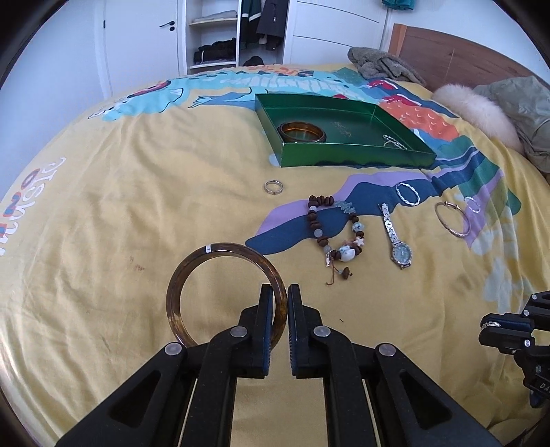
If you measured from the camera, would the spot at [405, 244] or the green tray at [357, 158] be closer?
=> the spot at [405, 244]
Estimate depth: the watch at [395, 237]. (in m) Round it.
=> 0.20 m
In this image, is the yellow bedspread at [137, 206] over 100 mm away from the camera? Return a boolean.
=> true
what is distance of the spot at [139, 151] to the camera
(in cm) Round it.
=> 26 cm
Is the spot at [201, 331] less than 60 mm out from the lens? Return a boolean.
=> false
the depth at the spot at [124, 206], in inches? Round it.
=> 8 in
